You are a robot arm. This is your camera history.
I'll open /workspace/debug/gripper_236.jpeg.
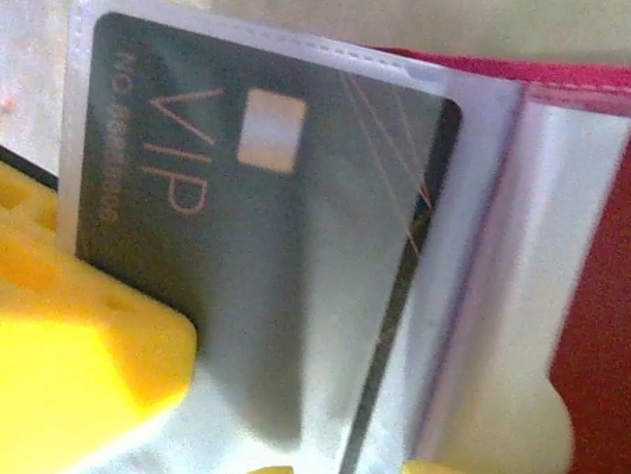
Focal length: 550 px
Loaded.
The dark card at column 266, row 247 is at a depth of 9.3 cm.
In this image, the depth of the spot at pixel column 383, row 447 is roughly 9.4 cm.
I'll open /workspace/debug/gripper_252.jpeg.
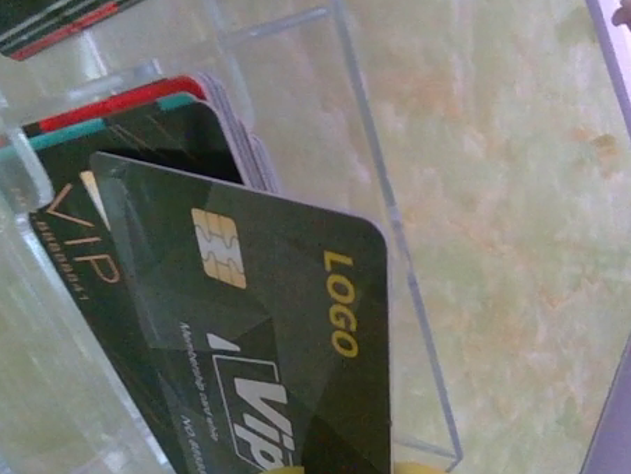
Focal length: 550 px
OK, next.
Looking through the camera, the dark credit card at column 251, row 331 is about 8.5 cm away.
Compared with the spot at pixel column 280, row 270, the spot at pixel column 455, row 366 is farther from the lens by 21.4 cm.
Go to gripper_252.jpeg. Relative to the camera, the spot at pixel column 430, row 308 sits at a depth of 27.0 cm.
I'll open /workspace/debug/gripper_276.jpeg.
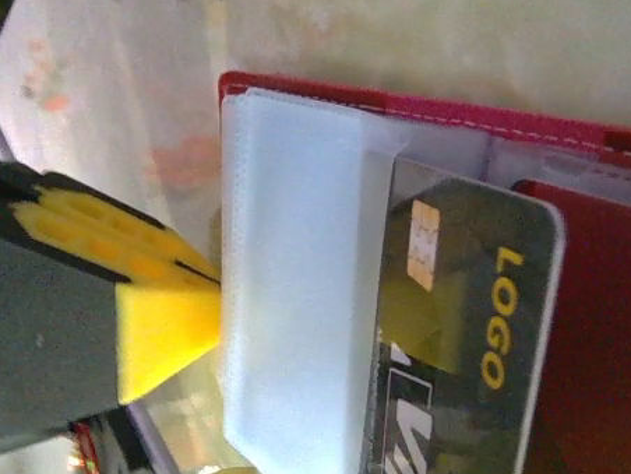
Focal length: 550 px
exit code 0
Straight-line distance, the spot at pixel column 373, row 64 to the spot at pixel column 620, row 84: 4.9 cm.
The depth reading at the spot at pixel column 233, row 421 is 14.7 cm.
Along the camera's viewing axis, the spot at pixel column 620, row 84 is 7.2 cm out.
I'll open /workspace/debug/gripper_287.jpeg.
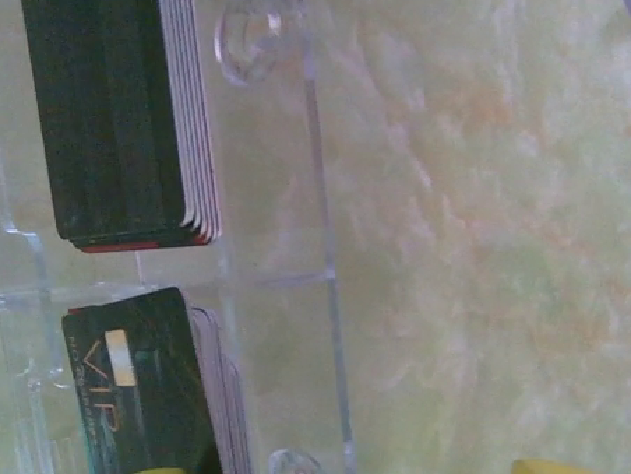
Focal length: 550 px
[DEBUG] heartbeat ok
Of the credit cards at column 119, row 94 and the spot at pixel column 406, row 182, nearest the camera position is the credit cards at column 119, row 94.
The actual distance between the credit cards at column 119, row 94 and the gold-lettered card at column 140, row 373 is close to 4.8 cm.
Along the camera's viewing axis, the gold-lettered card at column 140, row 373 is 9.6 cm out.
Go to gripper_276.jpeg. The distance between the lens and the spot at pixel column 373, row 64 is 10.9 cm.
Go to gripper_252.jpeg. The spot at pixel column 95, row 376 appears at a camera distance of 16.4 cm.
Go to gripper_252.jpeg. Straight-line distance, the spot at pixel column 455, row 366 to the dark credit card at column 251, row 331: 22.8 cm.
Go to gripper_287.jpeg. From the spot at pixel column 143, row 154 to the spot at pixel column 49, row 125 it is 2.6 cm.
